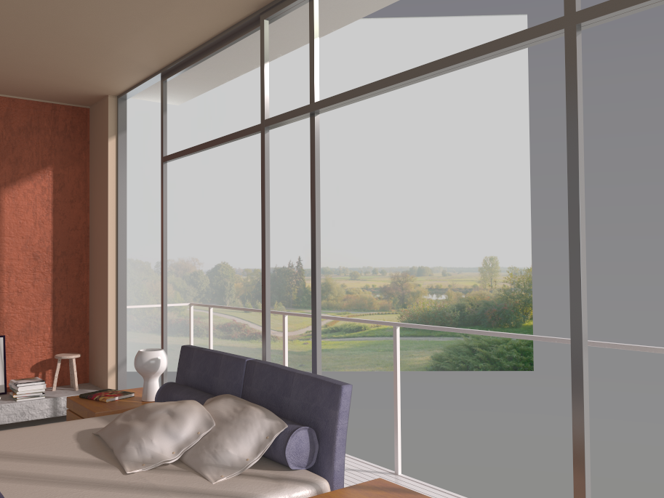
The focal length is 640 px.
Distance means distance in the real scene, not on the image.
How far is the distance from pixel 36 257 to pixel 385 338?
57.7 ft

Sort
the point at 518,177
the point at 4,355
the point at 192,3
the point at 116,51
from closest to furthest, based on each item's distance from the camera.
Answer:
the point at 192,3 < the point at 116,51 < the point at 4,355 < the point at 518,177

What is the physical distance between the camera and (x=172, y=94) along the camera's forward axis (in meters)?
6.29

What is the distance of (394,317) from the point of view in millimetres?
23015

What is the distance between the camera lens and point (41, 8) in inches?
164

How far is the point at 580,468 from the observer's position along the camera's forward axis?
2.42 meters

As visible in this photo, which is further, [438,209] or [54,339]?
[438,209]

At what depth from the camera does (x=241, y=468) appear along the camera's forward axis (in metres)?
2.78

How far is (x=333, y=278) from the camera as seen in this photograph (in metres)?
23.1

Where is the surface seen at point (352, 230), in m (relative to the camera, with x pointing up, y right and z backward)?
(0.65, 0.73, -23.12)

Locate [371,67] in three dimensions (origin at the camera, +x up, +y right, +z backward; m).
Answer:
(6.53, 1.42, -23.25)

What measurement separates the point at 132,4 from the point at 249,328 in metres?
19.6

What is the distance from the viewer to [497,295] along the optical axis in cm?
2293

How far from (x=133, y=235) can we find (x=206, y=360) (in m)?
20.5

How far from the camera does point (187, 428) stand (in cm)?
303

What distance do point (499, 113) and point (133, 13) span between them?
2045 cm

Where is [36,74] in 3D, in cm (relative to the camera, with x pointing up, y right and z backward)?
(152, -258, -558)

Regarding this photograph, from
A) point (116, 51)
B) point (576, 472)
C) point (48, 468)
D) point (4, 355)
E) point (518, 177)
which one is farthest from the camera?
point (518, 177)

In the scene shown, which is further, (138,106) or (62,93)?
(138,106)

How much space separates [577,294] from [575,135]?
0.60m

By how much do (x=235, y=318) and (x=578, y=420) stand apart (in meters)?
21.3

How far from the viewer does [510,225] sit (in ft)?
75.4

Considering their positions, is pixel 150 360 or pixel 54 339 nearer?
pixel 150 360
